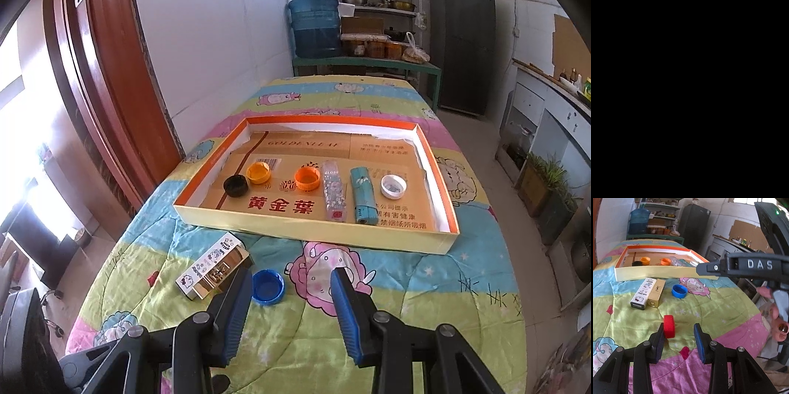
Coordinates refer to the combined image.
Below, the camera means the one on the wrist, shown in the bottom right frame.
Q: what depth is the shallow cardboard tray seen at column 640, row 274 at
In cm, please.
A: 17.5
Q: Need depth of the red cap seen at column 669, row 328 from the camera. In cm, please.
A: 10.2
Q: Which one is farther, camera-wise: pixel column 746, row 345 or pixel column 670, row 335?
A: pixel column 746, row 345
Q: Where along the depth axis is the gold box seen at column 656, row 292, counting from the camera? In cm, please.
A: 14.8
Q: How much distance separates the camera from pixel column 685, row 244? In cm, please.
A: 212.7
